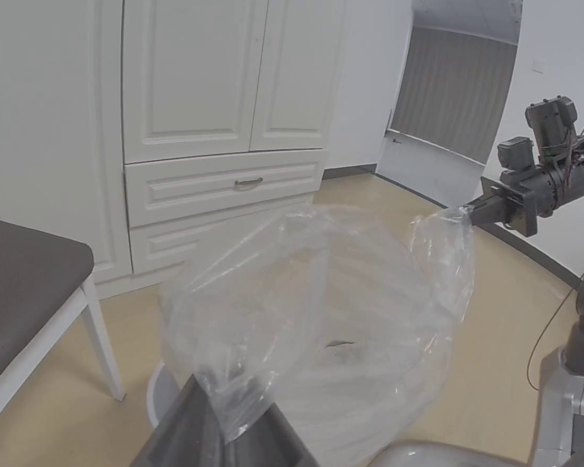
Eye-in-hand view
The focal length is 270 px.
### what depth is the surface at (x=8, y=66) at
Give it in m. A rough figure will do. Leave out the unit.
0.3

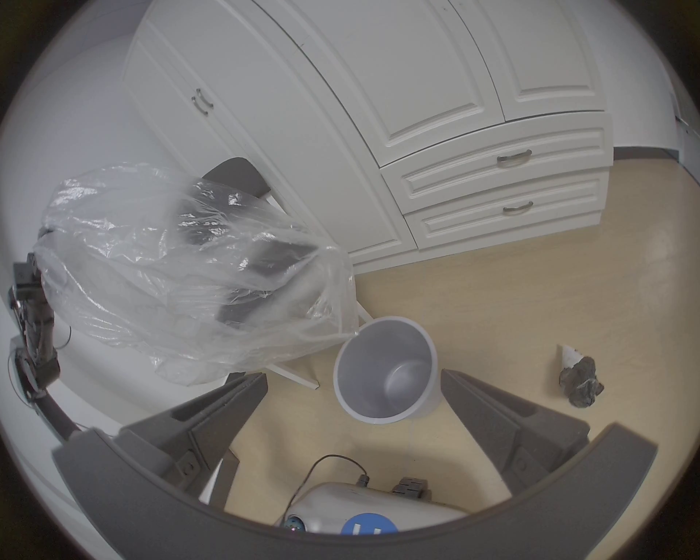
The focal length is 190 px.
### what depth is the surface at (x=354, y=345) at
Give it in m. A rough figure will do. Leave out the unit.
0.4

